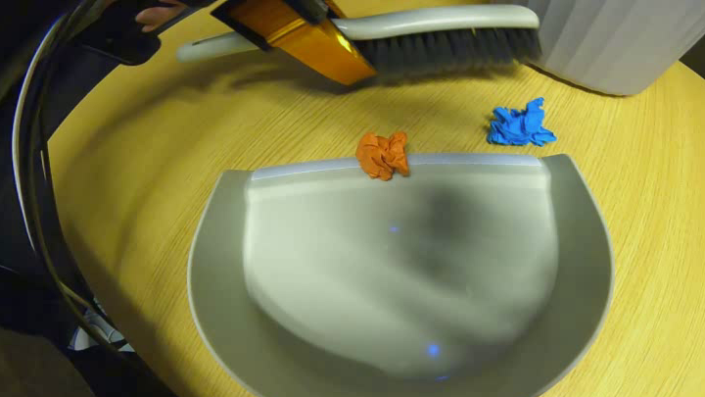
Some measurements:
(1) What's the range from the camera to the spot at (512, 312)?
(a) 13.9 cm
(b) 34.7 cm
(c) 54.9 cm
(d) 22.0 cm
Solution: (a) 13.9 cm
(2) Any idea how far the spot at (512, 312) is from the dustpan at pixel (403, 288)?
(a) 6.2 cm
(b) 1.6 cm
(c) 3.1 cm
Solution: (a) 6.2 cm
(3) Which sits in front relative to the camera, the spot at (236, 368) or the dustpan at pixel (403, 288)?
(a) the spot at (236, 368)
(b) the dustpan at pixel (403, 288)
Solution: (a) the spot at (236, 368)
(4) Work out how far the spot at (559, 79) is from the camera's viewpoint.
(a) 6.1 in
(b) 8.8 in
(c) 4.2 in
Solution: (b) 8.8 in
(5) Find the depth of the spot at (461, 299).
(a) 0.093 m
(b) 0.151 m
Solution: (b) 0.151 m
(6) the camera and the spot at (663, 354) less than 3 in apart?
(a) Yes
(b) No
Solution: (b) No
